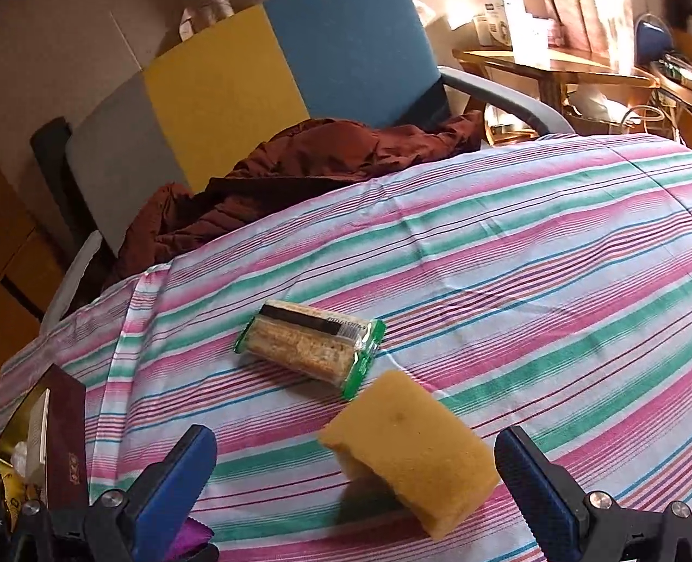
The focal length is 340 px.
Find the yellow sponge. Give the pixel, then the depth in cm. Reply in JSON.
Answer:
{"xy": [411, 465], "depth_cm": 11.5}

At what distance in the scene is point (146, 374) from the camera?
0.27 metres

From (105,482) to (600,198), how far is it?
1.821 feet

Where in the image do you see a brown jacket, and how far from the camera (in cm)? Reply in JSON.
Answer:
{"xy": [313, 166], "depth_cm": 47.1}

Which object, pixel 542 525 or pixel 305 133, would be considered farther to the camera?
pixel 305 133

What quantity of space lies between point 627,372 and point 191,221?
60.1 centimetres

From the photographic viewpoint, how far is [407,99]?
77.8 cm

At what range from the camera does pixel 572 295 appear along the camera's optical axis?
200mm

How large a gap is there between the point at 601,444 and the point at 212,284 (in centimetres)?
36.3

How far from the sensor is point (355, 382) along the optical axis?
203 millimetres

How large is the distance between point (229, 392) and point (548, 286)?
0.827 ft

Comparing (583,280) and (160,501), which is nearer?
(160,501)

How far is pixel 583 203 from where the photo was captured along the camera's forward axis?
26.4cm

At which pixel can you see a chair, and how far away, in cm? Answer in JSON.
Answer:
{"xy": [269, 74], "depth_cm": 71.3}

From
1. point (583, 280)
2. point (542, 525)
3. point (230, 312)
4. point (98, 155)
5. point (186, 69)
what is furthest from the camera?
point (98, 155)

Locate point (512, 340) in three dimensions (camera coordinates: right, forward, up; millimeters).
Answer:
(108, 195, -36)

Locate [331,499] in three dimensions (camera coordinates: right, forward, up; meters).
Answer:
(-0.009, 0.157, -0.120)

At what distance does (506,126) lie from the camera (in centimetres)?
117.5

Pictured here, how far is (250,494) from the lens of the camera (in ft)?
0.56

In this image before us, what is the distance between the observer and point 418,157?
44.6cm

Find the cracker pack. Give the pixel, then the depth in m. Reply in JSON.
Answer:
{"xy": [310, 348], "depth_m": 0.218}
